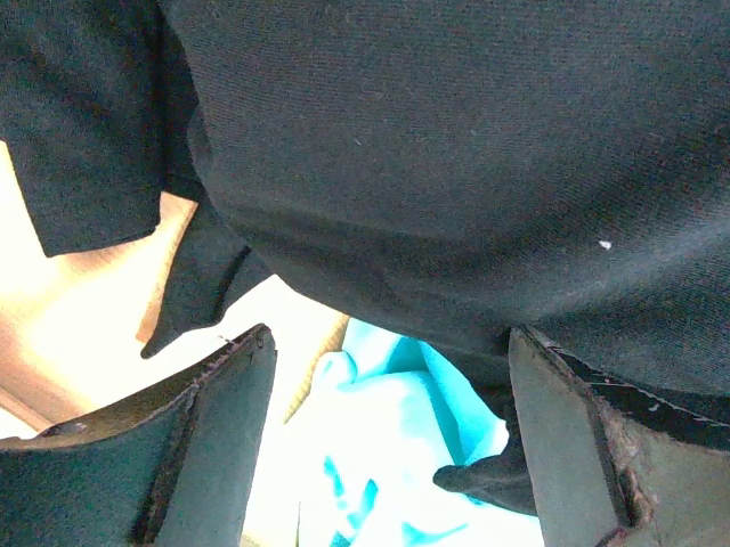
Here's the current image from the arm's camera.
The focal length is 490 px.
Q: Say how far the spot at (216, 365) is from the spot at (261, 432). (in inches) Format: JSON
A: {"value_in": 1.3}
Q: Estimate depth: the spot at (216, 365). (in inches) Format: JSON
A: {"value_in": 4.3}
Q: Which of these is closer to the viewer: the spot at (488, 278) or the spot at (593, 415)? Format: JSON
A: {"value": "spot at (593, 415)"}
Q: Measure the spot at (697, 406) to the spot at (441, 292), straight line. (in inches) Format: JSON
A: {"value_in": 2.6}
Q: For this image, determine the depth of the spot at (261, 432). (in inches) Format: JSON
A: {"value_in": 5.3}
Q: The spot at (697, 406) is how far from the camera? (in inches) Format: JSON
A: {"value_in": 3.5}
